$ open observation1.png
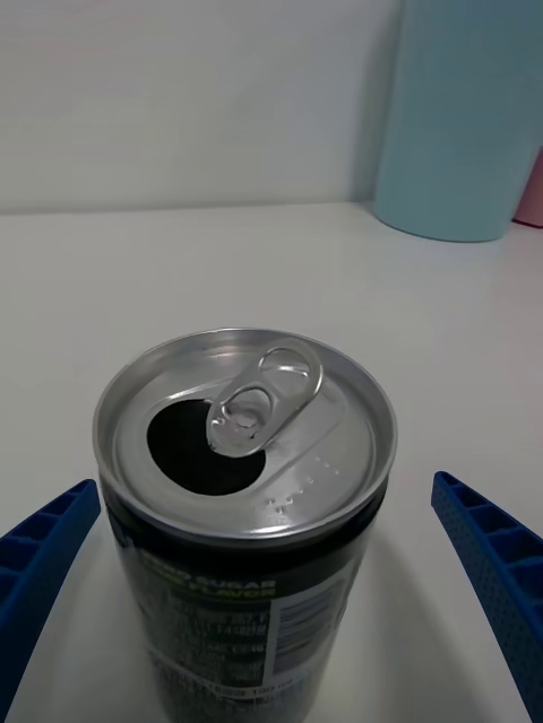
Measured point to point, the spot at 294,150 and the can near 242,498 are 50.3 cm apart.
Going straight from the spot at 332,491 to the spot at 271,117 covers 49.2 cm.
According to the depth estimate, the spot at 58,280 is 34.4 cm from the camera.
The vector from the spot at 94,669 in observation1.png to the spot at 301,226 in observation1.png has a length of 42.0 cm.
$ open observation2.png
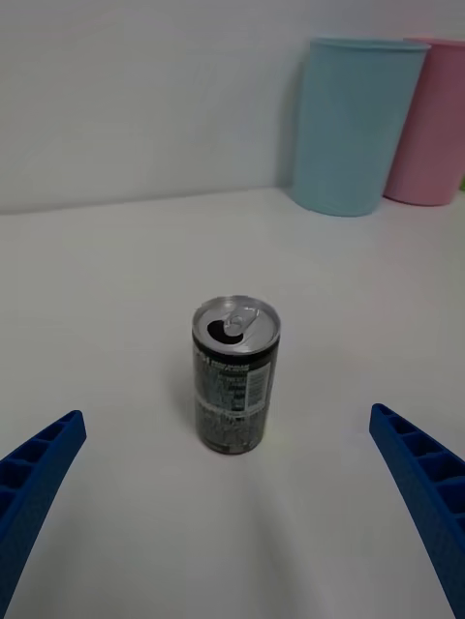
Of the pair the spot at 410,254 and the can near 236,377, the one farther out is the spot at 410,254.
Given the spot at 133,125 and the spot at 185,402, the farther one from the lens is the spot at 133,125.
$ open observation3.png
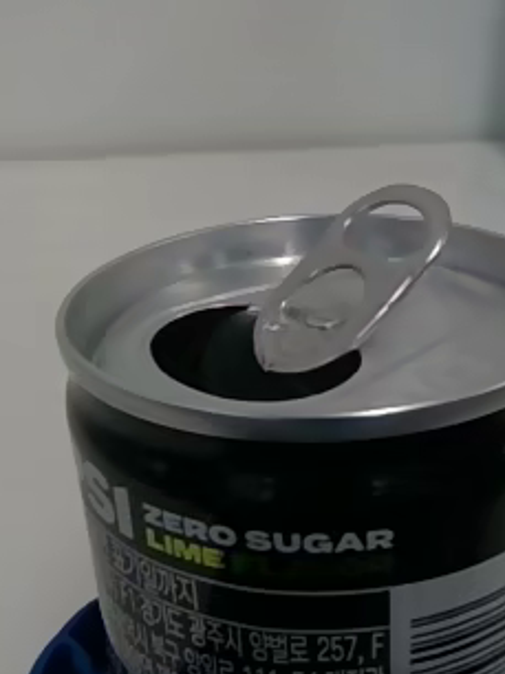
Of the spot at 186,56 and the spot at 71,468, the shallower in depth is the spot at 71,468.
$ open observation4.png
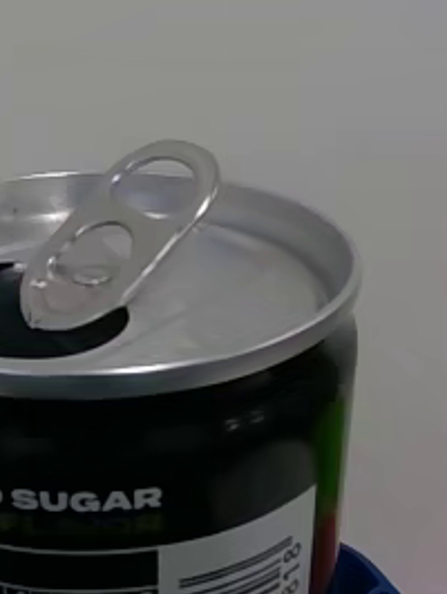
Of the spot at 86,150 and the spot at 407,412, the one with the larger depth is the spot at 407,412.
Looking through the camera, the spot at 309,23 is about 22.6 cm away.
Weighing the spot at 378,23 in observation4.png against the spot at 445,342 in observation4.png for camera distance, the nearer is the spot at 378,23 in observation4.png.
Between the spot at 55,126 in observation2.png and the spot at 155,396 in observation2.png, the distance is 43.7 cm.
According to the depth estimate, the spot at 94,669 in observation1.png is 13.5 cm from the camera.
